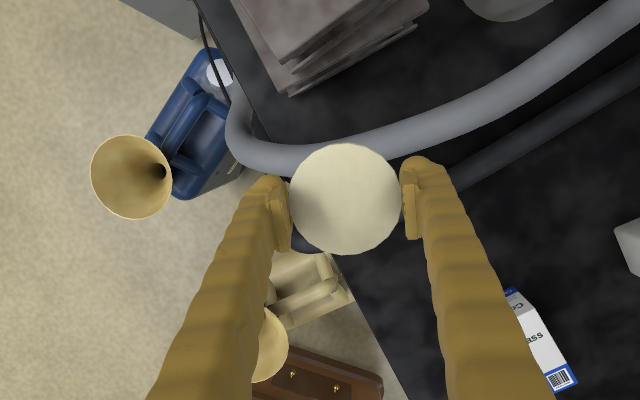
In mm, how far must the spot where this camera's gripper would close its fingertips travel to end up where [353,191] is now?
9

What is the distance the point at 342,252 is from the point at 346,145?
6.8 centimetres

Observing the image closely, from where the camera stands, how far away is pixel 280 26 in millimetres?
256

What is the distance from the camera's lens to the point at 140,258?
1348mm

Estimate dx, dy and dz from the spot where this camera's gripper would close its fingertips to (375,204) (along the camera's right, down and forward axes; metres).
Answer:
(0.019, 0.004, -0.006)

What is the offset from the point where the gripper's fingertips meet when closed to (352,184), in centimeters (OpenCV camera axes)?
(0.5, -0.9, -0.7)

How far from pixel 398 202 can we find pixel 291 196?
67 millimetres

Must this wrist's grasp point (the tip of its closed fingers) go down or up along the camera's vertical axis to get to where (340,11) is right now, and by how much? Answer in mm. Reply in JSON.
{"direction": "up", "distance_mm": 128}

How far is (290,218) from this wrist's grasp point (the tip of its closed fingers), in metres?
0.037

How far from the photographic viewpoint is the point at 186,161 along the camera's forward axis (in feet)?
2.697

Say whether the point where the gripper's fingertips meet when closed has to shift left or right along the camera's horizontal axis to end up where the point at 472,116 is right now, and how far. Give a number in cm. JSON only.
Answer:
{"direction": "right", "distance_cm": 12.6}

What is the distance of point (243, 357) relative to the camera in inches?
4.24

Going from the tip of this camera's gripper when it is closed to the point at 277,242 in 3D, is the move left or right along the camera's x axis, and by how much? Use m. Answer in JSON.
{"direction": "left", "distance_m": 0.040}

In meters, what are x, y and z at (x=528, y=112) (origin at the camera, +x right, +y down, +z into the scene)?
(0.223, -0.094, 0.391)

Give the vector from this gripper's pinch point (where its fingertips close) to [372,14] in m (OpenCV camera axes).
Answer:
(0.028, -0.151, 0.067)

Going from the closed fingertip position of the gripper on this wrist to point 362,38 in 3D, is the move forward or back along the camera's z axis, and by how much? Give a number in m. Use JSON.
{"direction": "forward", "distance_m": 0.086}

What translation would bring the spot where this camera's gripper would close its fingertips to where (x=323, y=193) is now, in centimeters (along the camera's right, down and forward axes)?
(-1.3, -0.3, -0.4)

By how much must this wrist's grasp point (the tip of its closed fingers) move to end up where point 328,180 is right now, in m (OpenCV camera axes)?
(-0.010, -0.011, -0.006)

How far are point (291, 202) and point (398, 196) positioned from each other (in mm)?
67

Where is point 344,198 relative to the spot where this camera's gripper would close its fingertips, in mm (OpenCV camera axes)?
(0, 0, -5)
